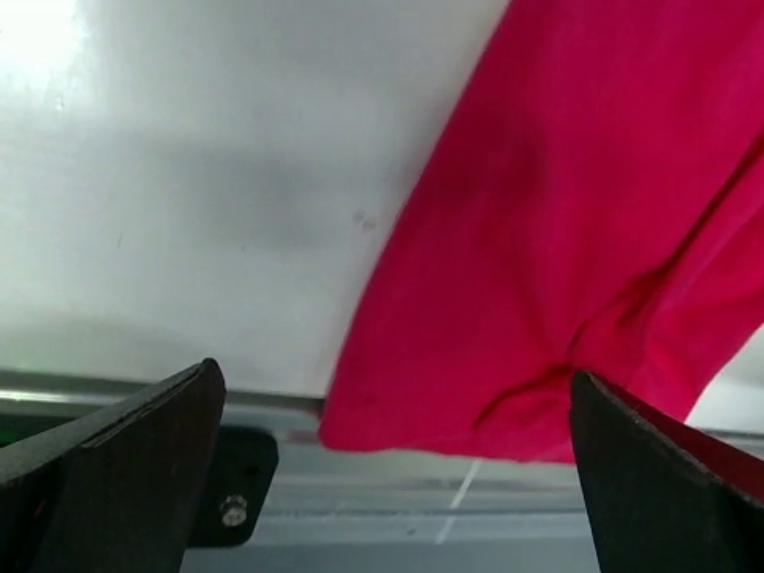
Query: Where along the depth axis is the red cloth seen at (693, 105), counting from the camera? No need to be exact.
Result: Maybe 216 millimeters.
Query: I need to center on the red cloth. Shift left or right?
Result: Right, that's it.
